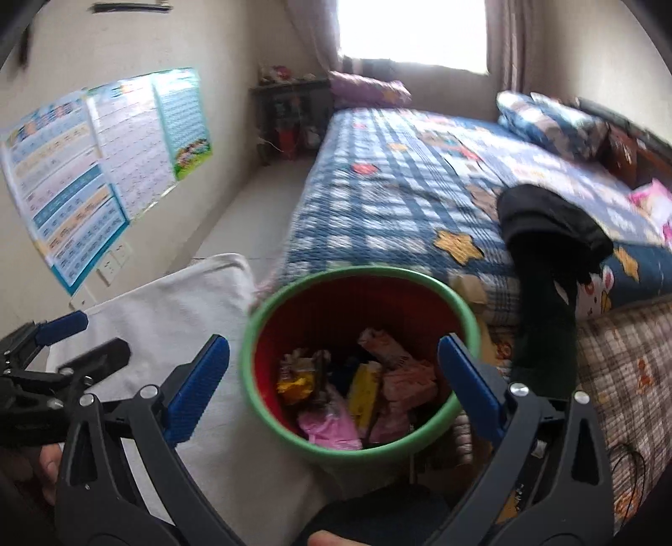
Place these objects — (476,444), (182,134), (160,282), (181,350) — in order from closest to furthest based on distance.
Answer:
(476,444) → (181,350) → (160,282) → (182,134)

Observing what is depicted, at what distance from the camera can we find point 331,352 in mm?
386

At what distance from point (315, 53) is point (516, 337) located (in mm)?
2513

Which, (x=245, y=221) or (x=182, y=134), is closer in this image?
(x=182, y=134)

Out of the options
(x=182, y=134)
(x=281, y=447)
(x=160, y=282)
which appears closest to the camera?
(x=281, y=447)

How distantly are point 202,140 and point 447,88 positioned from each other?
216.6 cm

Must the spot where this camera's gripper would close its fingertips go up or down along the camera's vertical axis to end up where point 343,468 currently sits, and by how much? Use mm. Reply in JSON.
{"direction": "down", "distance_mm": 133}

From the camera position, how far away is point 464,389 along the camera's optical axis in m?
0.081

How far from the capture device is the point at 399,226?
452 millimetres

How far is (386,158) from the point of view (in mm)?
753

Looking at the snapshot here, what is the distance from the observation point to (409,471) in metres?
0.211

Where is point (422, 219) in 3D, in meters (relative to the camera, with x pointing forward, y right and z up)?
(0.474, 0.170, 0.084)

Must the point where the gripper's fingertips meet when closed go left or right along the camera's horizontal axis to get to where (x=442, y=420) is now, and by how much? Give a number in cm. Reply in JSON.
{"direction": "right", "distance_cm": 8.4}

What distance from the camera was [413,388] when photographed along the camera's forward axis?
314 mm

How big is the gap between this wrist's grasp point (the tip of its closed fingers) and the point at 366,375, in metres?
0.245

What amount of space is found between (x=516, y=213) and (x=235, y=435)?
53.6 centimetres

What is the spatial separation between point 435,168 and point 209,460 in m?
0.856

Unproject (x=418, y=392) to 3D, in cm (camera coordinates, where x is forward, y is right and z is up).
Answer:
(30.8, 11.6, -17.5)

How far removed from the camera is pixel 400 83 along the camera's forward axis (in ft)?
5.626

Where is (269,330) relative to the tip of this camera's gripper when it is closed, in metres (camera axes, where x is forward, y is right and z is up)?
(0.168, -0.079, -0.044)

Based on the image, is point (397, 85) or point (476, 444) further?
point (397, 85)

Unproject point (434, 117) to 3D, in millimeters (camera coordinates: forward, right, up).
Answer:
(1424, 661, 963)

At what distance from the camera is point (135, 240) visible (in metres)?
0.826

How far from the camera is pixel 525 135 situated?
1.205 m

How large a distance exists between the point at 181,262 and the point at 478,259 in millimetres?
1259

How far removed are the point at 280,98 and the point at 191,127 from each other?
1.220m

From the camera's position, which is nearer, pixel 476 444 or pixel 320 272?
pixel 476 444
